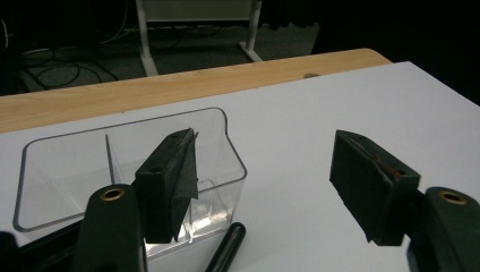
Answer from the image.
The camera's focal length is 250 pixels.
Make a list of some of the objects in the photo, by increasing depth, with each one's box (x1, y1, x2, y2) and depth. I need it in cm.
1. clear plastic organizer: [14, 108, 247, 257]; 17.0 cm
2. white metal stand: [136, 0, 262, 76]; 137.3 cm

